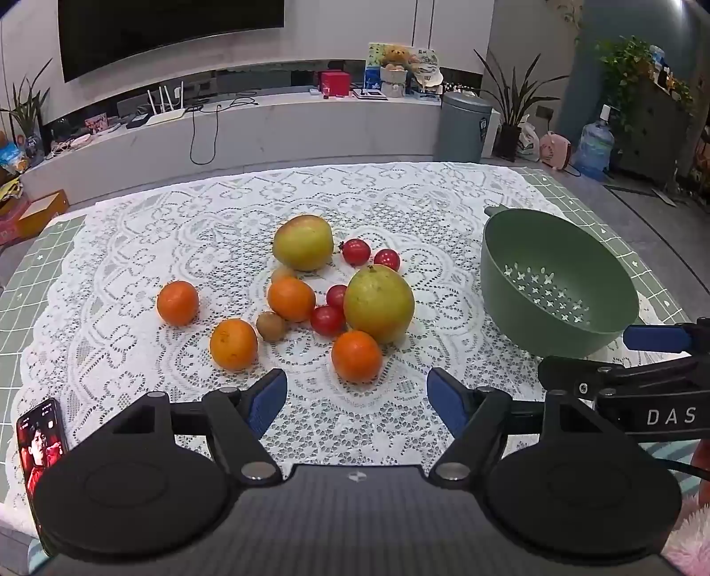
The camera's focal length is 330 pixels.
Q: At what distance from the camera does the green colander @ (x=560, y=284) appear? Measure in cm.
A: The depth of the green colander @ (x=560, y=284) is 38.3cm.
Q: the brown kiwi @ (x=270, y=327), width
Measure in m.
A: The true width of the brown kiwi @ (x=270, y=327) is 0.031m.
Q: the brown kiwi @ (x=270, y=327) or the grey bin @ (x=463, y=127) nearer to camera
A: Weighing the brown kiwi @ (x=270, y=327) against the grey bin @ (x=463, y=127) for camera distance, the nearer is the brown kiwi.
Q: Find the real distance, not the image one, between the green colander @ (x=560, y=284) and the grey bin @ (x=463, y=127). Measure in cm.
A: The vector from the green colander @ (x=560, y=284) to the grey bin @ (x=463, y=127) has a length of 130.0cm.
